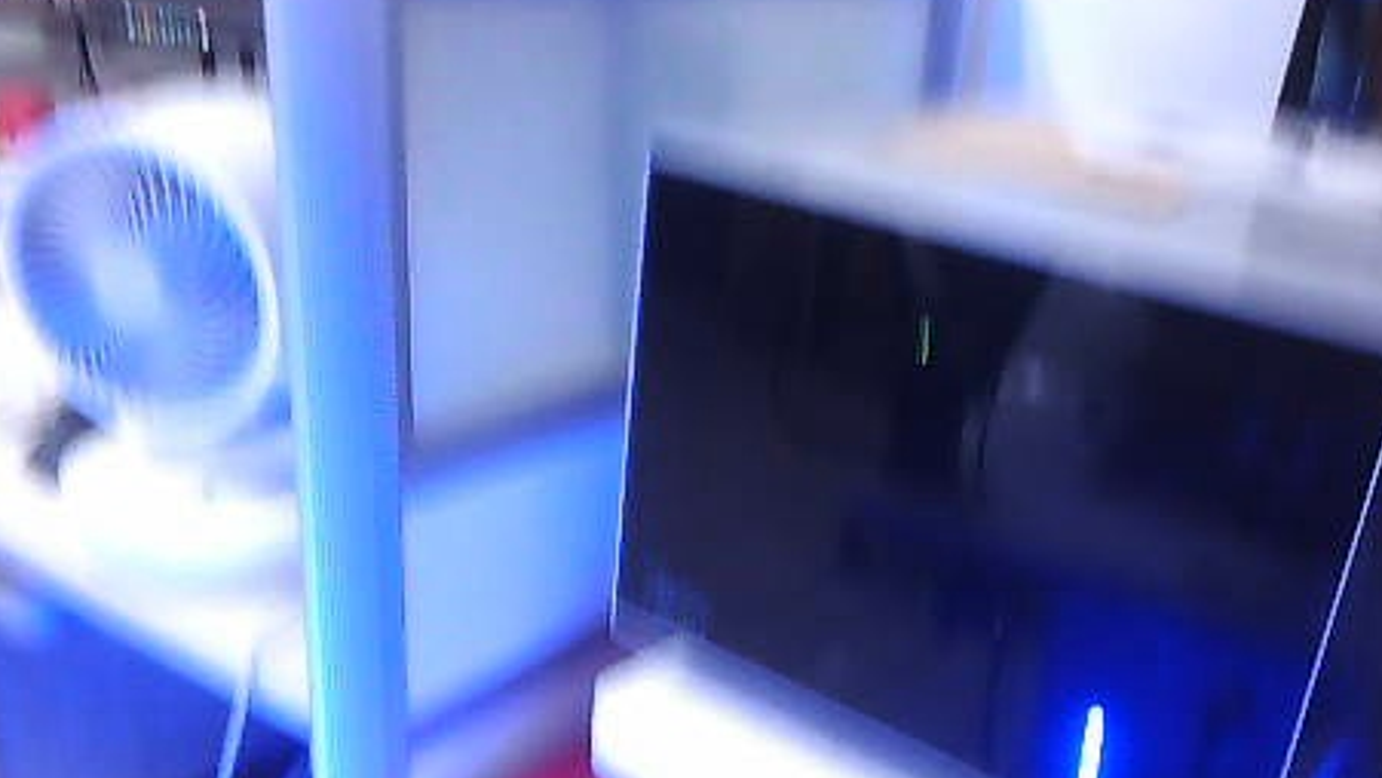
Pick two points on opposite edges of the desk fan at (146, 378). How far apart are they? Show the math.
True span ≈ 28.9 cm
Edge pixels: (129, 98), (158, 572)
Apparent span = sqrt((158 - 129)^2 + (572 - 98)^2) = 475 px
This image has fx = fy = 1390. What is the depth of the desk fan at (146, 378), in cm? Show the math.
Depth = focal length * true span / apparent span = 1390 * 28.9 / 475 = 84.6 cm
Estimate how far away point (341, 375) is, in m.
0.686
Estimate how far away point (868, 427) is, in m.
0.606
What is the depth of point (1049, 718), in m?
0.592
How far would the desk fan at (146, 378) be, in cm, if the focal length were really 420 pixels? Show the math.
Depth = focal length * true span / apparent span = 420 * 28.9 / 475 = 25.6 cm
